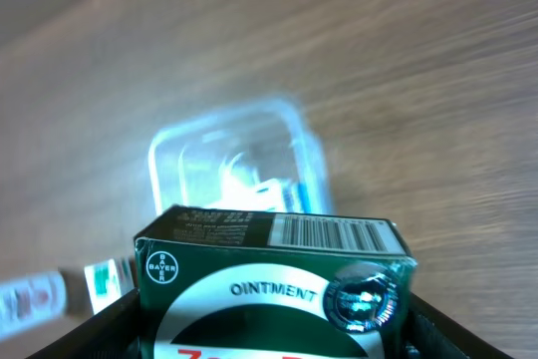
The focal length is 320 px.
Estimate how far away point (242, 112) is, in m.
0.347
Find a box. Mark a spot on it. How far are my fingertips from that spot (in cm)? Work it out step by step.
Where the fingertips would meet: at (277, 297), depth ≈ 9.5 cm
Box: at (277, 285), depth ≈ 7.3 cm
Ahead = object depth − fingertip depth = 7.3 − 9.5 = -2.2 cm
Right of the fingertips ≈ 0.0 cm
Down from the fingertips ≈ -1.1 cm
Total distance = √(ahead² + right² + down²) = √((-2.2)² + 0.0² + (-1.1)²) = 2.5 cm
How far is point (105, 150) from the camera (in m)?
0.415
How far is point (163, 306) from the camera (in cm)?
7.6
